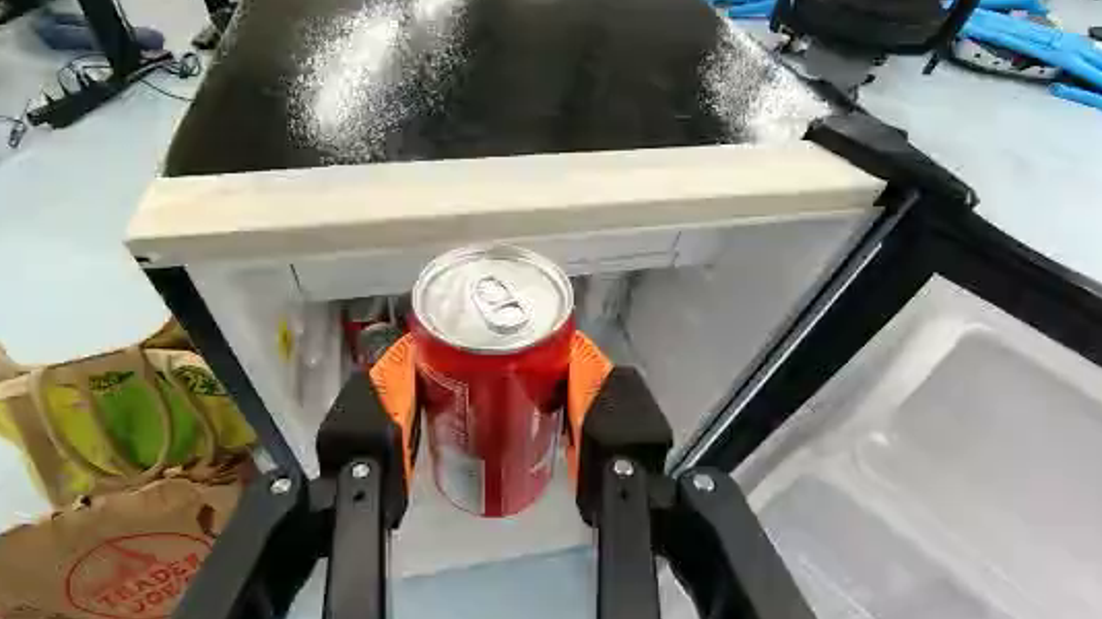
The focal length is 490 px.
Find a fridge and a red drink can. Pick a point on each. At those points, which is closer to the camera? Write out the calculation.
Fridge: pixel (490, 62), depth ≈ 38.8 cm
Red drink can: pixel (494, 399), depth ≈ 15.9 cm
Comparison: 15.9 < 38.8
Closer to the camera: red drink can
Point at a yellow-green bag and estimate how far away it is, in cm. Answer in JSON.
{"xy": [120, 421], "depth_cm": 83.6}
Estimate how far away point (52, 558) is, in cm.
59.1
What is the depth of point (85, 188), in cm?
148.2
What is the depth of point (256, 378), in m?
0.34
